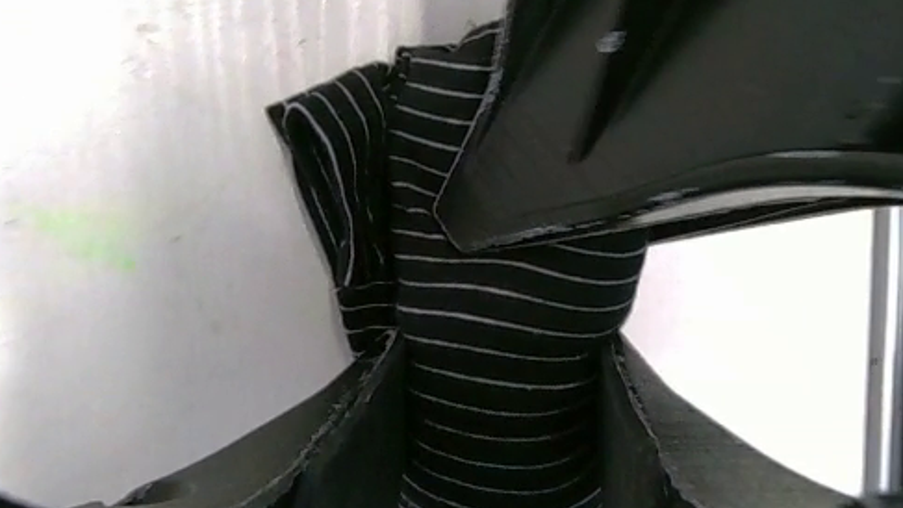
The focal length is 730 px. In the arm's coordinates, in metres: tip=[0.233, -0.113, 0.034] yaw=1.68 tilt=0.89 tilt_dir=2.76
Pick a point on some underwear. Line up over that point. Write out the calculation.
Underwear: at (508, 332)
Going straight down, the gripper lands at: (508, 342)
Gap right in the image ~ -0.008 m
Gap up in the image ~ 0.007 m
Image right, in the arm's axes = (cos(yaw), sin(yaw)) = (cos(1.68), sin(1.68)) = (-0.109, 0.994)
Image up, in the arm's axes = (-sin(yaw), cos(yaw)) = (-0.994, -0.109)
Move = gap right * image right + gap up * image up = -0.008 * (-0.109, 0.994) + 0.007 * (-0.994, -0.109) = (-0.006, -0.009) m
Goal = tip + move = (0.233, -0.113) + (-0.006, -0.009) = (0.227, -0.122) m
Length of the move = sqrt((-0.006)**2 + (-0.009)**2) = 0.011 m
Already lined up (within 0.02 m)? 0.011 < 0.02, so yes
